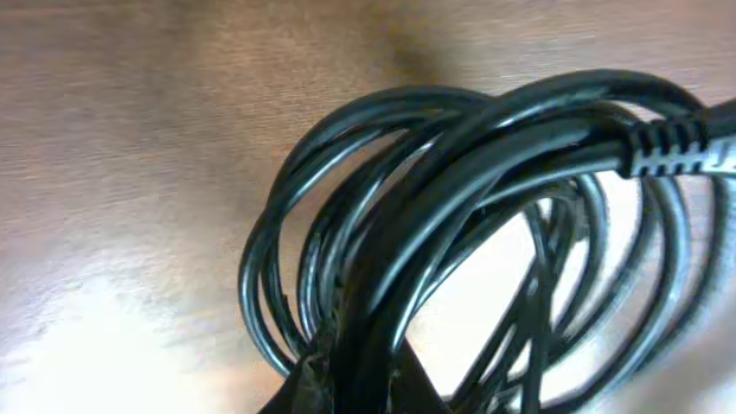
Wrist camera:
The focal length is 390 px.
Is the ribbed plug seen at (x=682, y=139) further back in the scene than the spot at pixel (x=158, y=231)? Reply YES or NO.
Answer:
NO
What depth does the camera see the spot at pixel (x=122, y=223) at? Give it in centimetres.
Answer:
around 16.4 centimetres
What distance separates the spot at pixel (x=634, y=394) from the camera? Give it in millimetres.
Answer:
around 275 millimetres
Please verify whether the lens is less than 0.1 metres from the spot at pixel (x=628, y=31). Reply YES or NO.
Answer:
NO
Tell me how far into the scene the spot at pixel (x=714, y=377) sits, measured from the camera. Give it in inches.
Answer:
around 11.1 inches
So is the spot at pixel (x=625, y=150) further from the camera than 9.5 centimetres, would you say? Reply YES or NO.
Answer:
NO
